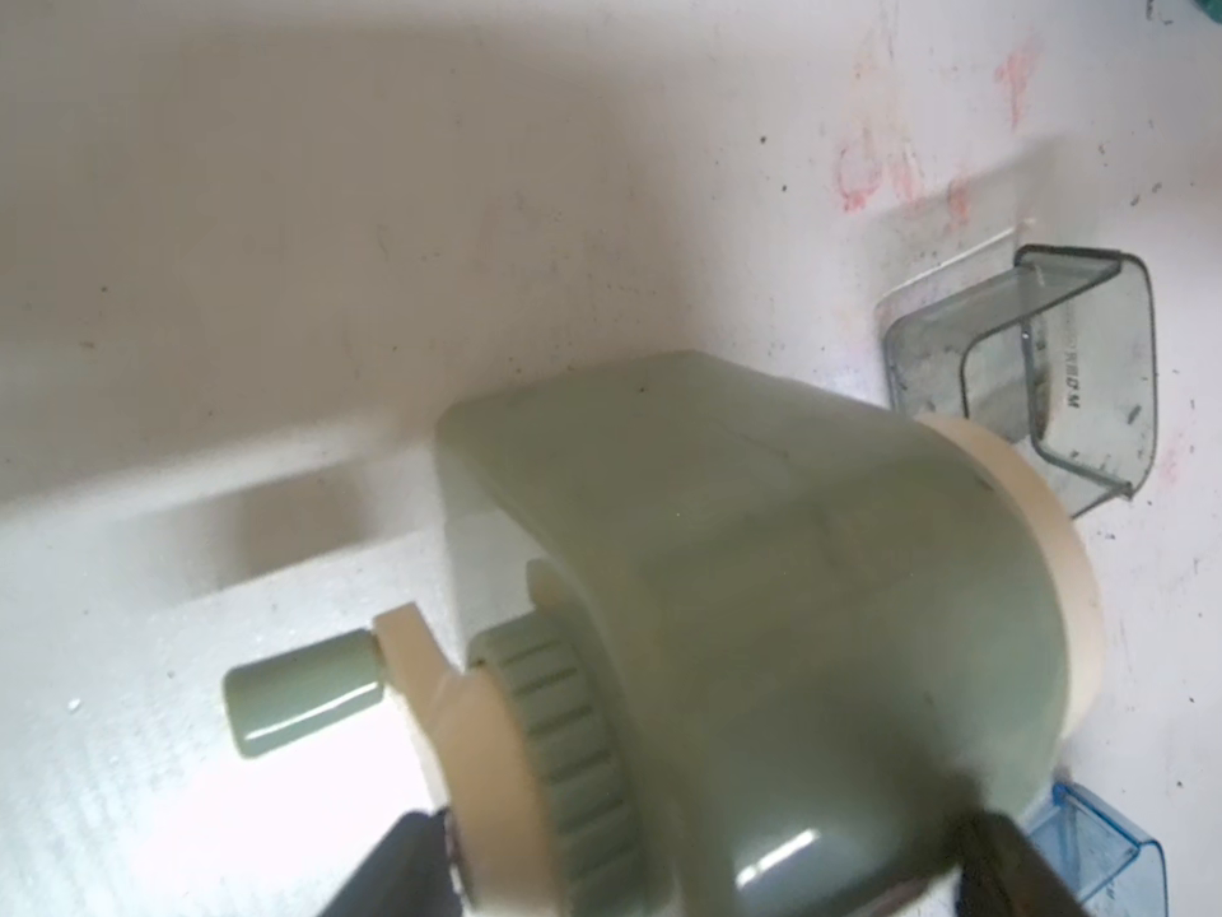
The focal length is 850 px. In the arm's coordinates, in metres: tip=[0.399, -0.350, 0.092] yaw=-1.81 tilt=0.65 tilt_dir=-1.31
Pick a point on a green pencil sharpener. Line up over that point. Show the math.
Green pencil sharpener: pixel (758, 620)
Where the gripper would land: (705, 858)
Error right in the image ≈ 0.002 m
Error up in the image ≈ 0.028 m
Image right, in the arm's axes = (cos(yaw), sin(yaw)) = (cos(-1.81), sin(-1.81)) = (-0.237, -0.972)
Image up, in the arm's axes = (-sin(yaw), cos(yaw)) = (0.972, -0.237)
Move = error right × image right + error up × image up = 0.002 × (-0.237, -0.972) + 0.028 × (0.972, -0.237) = (0.027, -0.009) m
Target = tip + move = (0.399, -0.350) + (0.027, -0.009) = (0.426, -0.359) m
Distance to move = √(0.027² + (-0.009)²) = 0.028 m
Lined up to begin with (within 0.02 m)? 0.028 ≥ 0.02, so no
